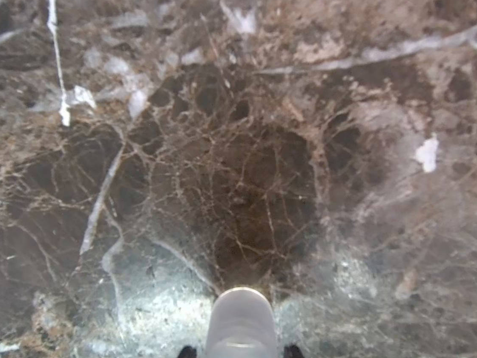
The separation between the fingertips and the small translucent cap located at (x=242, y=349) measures 0.004 meters.
